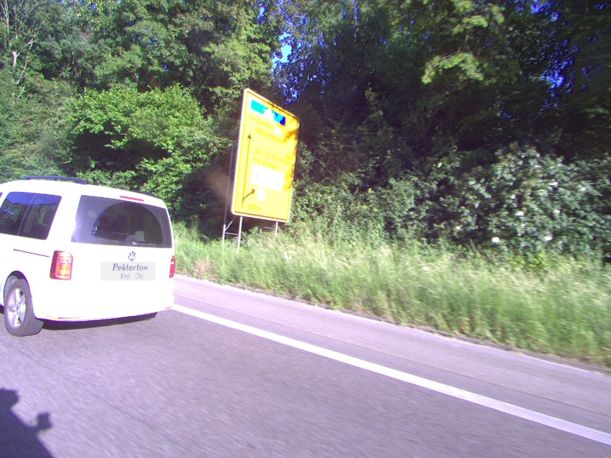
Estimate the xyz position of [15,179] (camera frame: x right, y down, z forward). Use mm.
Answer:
(-19487, -3218, 25782)

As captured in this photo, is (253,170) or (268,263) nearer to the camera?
(268,263)

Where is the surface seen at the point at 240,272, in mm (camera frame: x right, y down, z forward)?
(-1765, 1153, 10330)

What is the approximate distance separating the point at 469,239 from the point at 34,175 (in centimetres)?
2519

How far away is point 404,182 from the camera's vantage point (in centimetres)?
1325

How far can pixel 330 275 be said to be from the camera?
28.4 ft

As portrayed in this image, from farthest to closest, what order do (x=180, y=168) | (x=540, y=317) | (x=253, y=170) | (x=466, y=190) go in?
(x=180, y=168) > (x=253, y=170) > (x=466, y=190) > (x=540, y=317)

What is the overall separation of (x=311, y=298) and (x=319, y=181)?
764 cm

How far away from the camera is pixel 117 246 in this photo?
148 inches

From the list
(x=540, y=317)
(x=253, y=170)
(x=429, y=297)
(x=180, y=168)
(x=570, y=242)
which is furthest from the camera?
(x=180, y=168)

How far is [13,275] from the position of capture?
435 cm

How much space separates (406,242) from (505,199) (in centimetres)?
320

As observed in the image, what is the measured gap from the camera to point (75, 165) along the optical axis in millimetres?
21729

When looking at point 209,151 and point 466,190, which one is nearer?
point 466,190

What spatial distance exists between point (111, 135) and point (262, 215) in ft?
34.5

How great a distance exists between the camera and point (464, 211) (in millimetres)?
11972

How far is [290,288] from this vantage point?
9324mm

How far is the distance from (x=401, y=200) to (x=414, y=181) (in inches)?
29.1

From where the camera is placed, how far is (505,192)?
11.1 metres

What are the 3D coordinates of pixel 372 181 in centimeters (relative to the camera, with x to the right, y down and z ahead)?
(258, -174, 1447)

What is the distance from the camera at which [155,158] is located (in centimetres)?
2002

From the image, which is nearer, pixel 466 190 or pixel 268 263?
pixel 268 263

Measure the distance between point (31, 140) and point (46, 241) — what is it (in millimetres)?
23727
